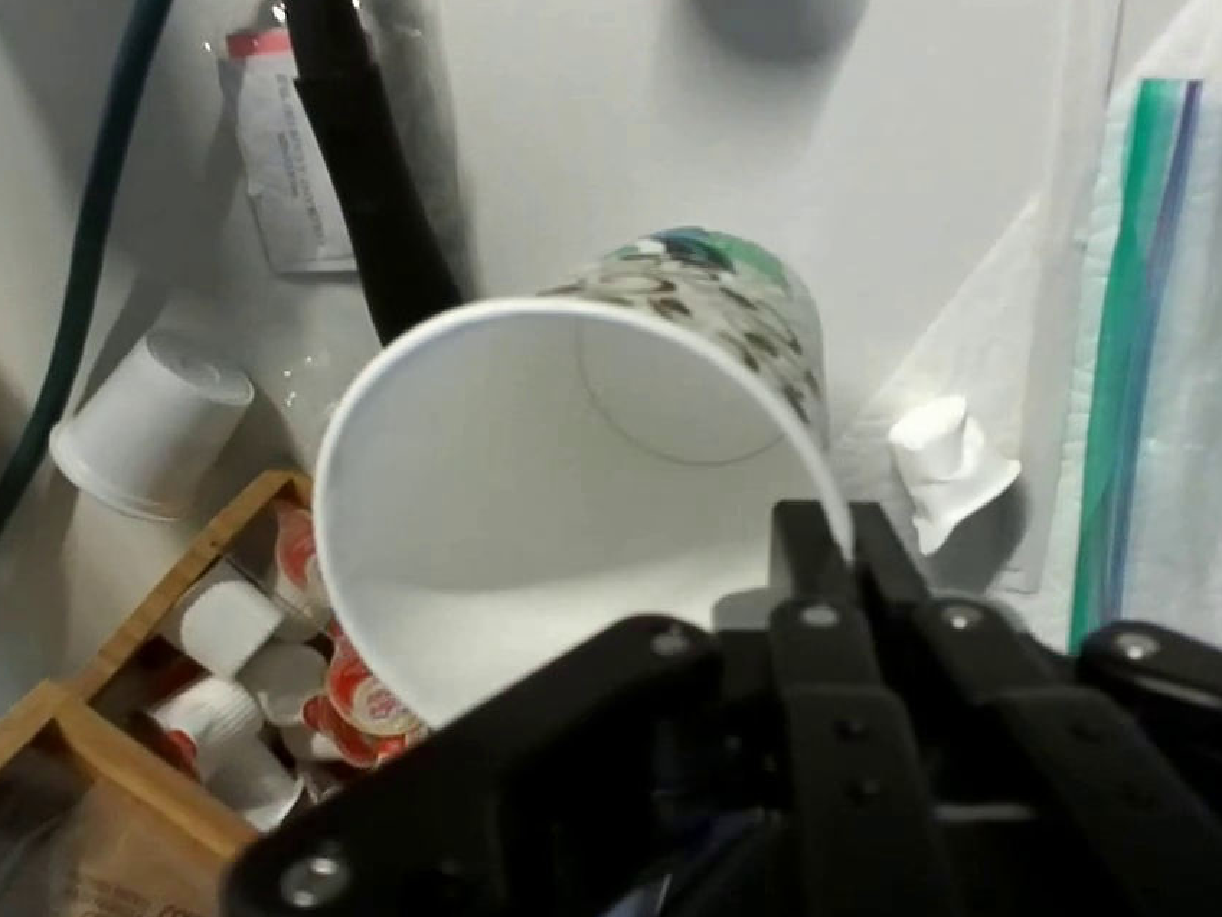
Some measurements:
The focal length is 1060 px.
How much does the cup at pixel (x=137, y=446) measure along its longest side (metres)? A rough figure will do. Digits only. 0.06
what depth is the cup at pixel (x=137, y=446) at
Report lengths in metres. A rough figure will do. Digits only. 0.32
